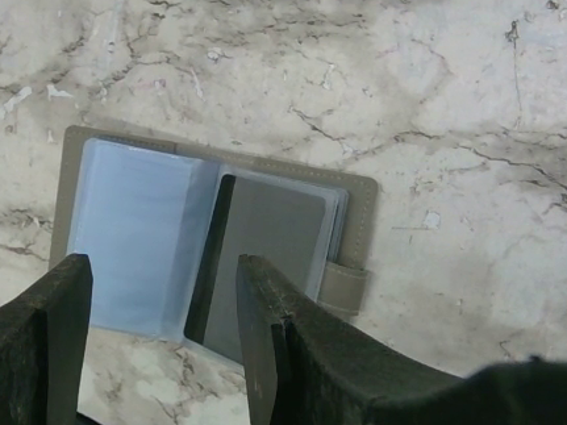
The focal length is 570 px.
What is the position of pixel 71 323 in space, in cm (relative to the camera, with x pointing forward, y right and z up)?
(11.7, -4.5, -2.4)

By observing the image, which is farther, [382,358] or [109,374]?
[109,374]

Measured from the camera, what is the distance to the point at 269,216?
10.38 inches

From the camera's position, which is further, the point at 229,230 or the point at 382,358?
the point at 229,230

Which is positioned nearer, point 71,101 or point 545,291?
point 545,291

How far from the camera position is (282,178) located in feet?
0.88

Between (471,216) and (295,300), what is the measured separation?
169 mm

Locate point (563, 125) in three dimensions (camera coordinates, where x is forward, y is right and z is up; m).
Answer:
(0.249, 0.111, 0.035)

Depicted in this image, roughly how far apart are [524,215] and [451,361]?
7.0 cm

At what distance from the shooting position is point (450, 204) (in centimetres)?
26.1

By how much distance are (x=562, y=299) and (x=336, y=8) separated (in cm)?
15.8

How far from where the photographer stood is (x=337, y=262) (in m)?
0.27

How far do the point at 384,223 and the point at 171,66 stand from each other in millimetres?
132

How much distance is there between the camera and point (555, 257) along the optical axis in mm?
253

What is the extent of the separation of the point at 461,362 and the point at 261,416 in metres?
0.17

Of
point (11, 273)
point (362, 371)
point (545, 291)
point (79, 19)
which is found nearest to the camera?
point (362, 371)

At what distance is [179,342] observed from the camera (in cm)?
28.7

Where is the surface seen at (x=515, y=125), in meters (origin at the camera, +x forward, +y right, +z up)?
(0.253, 0.094, 0.036)

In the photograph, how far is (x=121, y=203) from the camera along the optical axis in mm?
273

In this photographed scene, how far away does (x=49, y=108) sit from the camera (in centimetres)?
31.0

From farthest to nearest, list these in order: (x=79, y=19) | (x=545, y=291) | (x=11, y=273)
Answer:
(x=11, y=273)
(x=79, y=19)
(x=545, y=291)

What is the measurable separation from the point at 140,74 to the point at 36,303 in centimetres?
21.7

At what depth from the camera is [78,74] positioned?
0.30 m
